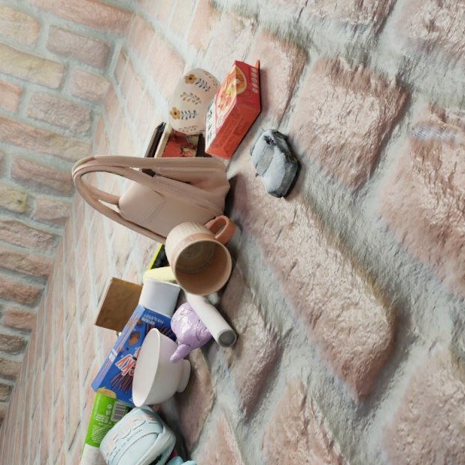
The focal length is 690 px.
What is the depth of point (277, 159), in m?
0.86
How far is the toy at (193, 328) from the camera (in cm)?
100.2
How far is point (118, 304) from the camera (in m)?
1.28
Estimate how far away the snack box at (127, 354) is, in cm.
110.2
